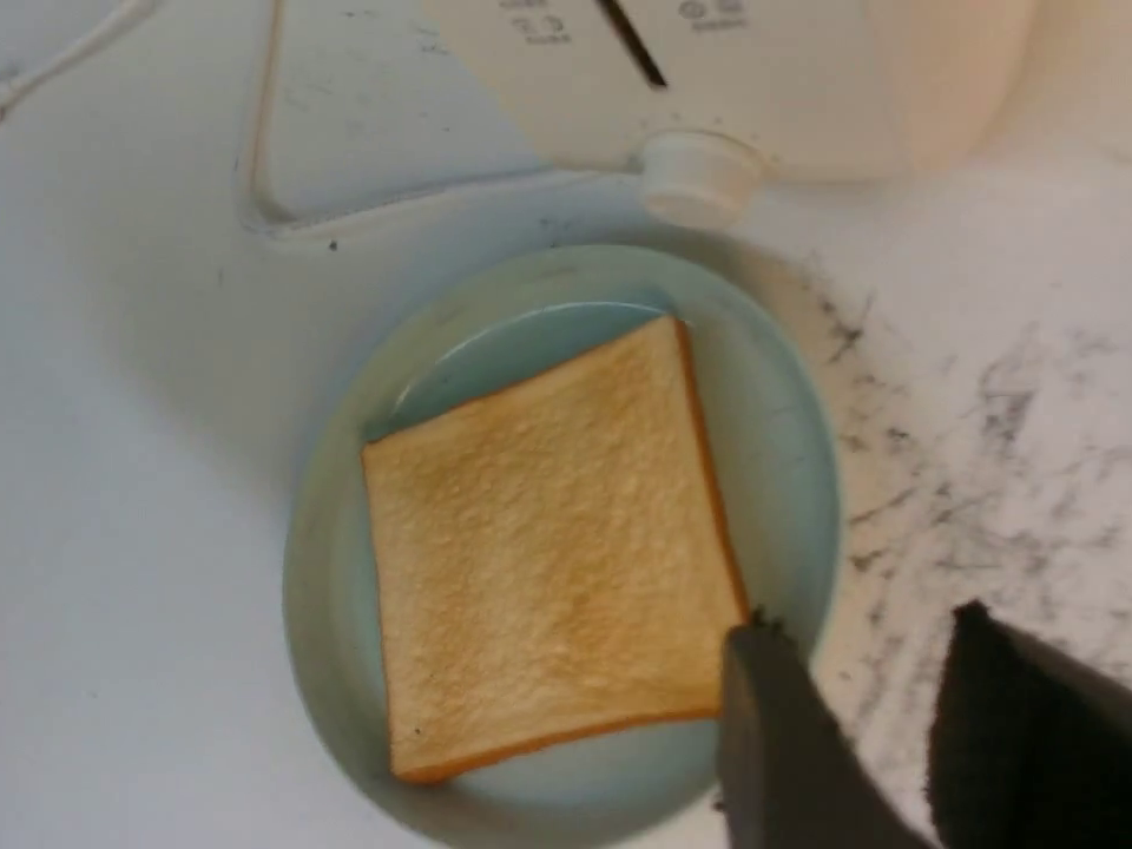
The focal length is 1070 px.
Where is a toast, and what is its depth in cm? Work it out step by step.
Location: (565, 593)
Endpoints: (503, 389), (580, 737)
Apparent size = √((580 − 503)² + (737 − 389)²) = 356 px
Physical size ≈ 11.1 cm
Depth = focal length × physical size ÷ apparent size = 1070 × 11.1 ÷ 356 = 33.4 cm
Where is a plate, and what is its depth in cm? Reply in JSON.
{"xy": [586, 791], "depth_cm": 30.8}
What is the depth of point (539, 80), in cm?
29.3
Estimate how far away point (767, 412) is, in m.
0.317
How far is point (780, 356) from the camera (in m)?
0.319
